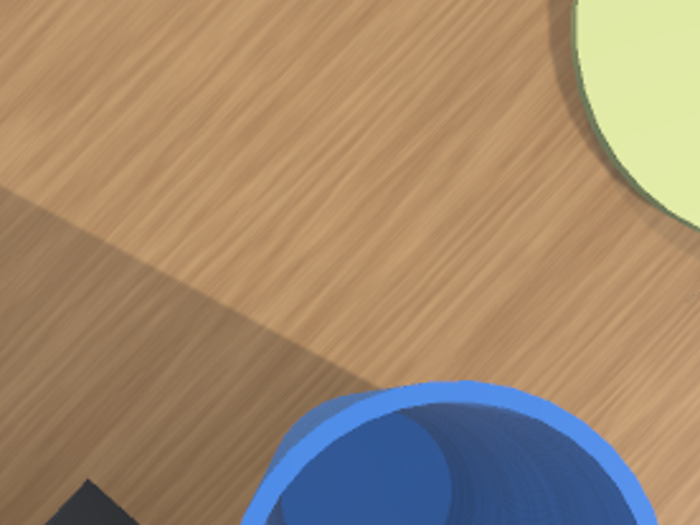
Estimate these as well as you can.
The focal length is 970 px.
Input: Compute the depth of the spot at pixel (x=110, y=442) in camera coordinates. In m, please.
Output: 0.217 m
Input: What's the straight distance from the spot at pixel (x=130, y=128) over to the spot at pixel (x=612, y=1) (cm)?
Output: 11.3 cm
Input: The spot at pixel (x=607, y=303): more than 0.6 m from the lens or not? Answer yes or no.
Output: no
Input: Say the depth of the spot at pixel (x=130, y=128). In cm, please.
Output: 22.1 cm
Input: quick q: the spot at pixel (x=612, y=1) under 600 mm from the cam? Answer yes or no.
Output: yes
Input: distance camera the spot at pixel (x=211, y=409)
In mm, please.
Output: 221 mm
